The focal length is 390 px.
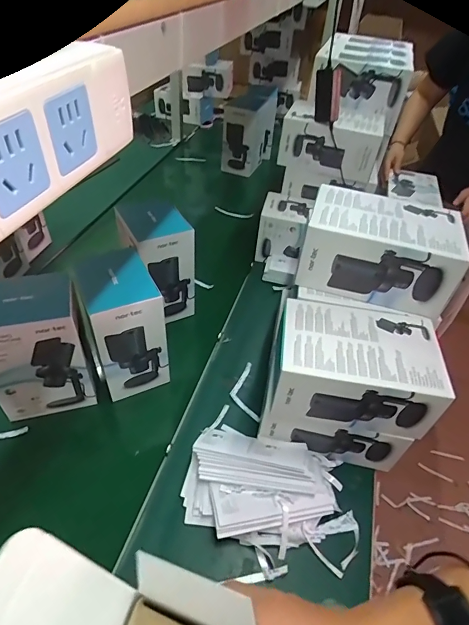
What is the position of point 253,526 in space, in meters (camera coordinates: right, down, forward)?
(0.027, 0.313, 0.571)

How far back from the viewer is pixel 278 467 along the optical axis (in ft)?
1.982

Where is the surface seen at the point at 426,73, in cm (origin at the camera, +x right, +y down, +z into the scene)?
(50.8, -63.4, 103.3)

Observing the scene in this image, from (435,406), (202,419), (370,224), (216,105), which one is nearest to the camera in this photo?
(435,406)

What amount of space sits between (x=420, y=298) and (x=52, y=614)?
576 millimetres

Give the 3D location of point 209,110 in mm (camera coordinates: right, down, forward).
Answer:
(-110, -876, 1691)

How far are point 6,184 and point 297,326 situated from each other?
18.39 inches

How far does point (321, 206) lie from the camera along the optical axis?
24.23 inches

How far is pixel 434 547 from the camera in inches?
50.08

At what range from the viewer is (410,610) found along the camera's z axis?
12.86 inches

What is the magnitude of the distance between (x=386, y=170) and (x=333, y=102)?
1.466 feet

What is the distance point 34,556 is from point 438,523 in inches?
58.81

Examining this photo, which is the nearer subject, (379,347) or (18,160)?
(18,160)

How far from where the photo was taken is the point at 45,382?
65.4cm

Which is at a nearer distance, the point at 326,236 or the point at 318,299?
the point at 326,236

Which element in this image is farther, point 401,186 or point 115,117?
point 401,186

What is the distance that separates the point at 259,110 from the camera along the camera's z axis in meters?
1.365

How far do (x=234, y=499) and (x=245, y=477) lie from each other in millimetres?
36

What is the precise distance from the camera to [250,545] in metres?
0.573

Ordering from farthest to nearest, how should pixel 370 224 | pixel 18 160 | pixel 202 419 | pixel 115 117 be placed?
pixel 202 419 > pixel 370 224 > pixel 115 117 > pixel 18 160

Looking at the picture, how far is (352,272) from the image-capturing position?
24.01 inches

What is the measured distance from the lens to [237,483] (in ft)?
1.986

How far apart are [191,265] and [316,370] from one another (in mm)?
394
